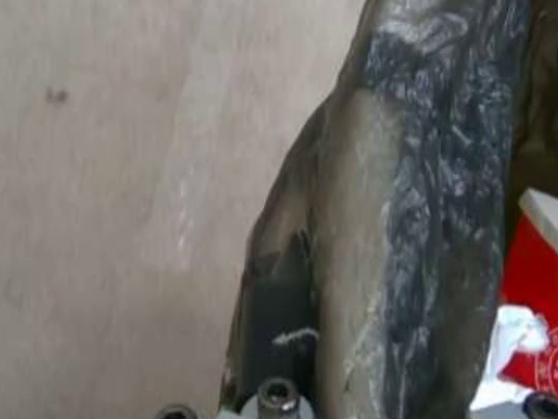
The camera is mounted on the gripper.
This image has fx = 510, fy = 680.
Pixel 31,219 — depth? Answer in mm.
413 mm
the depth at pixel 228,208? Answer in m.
0.460 m
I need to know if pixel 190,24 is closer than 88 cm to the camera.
Yes
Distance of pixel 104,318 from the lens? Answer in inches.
15.4 in
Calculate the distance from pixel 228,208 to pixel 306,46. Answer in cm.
18.6 cm
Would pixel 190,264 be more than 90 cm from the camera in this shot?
No
